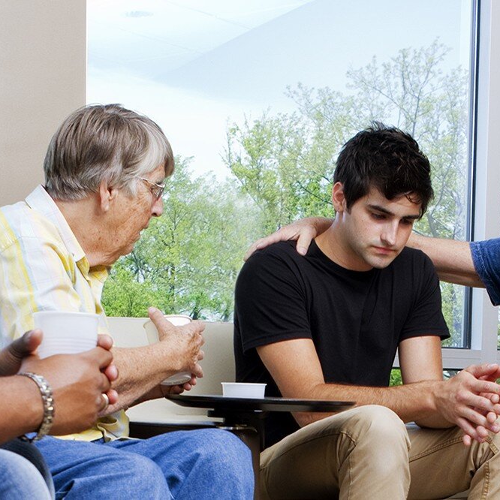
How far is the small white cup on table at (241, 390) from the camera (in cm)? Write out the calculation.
Edge pixels: (221, 389), (265, 391)
Actual size ≈ 10.2 cm
Size in the image = √((265 - 221)² + (391 - 389)²) = 44 px
Focal length ≈ 880 px
Distance from the camera = focal length · actual size / size in the image = 880 · 10.2 / 44 = 204.0 cm
